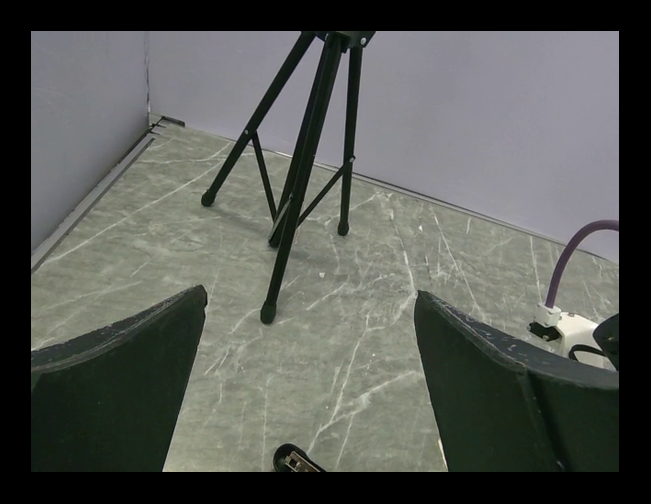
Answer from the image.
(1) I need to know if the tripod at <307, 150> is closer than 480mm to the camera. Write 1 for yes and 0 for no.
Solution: 1
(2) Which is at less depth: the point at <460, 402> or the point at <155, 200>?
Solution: point at <460, 402>
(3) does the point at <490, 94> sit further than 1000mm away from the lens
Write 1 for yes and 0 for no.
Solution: 0
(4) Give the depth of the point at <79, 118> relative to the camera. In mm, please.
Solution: 472
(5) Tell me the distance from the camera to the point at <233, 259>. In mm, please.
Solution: 492
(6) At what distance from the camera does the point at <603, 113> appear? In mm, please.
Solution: 627
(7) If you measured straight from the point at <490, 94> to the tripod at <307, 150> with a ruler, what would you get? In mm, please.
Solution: 451
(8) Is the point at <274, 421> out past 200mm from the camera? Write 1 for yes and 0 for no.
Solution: 1
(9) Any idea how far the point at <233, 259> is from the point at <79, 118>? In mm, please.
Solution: 275
